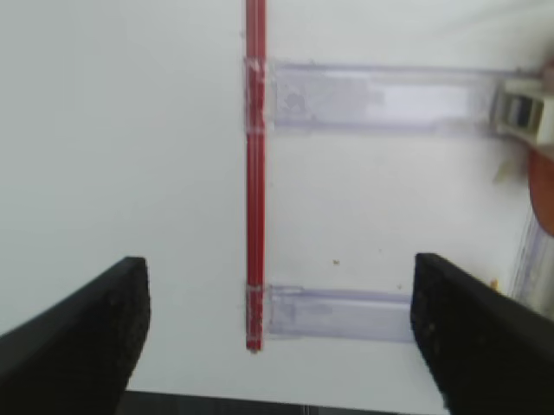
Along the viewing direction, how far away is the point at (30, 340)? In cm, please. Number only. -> 7.5
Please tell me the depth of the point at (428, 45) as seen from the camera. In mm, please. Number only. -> 219
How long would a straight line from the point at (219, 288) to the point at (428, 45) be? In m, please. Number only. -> 0.192
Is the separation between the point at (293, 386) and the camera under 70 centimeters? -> Yes.
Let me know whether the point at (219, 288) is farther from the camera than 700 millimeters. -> No.
